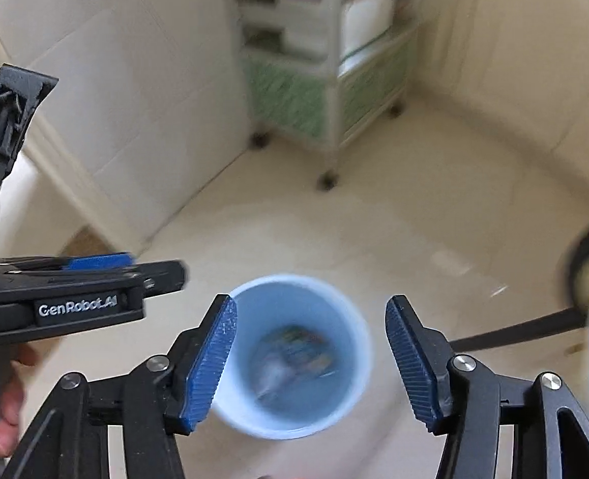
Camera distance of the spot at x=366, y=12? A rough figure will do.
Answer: Roughly 58 centimetres.
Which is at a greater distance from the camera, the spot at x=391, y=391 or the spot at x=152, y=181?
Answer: The spot at x=152, y=181.
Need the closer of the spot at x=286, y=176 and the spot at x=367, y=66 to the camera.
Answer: The spot at x=367, y=66.
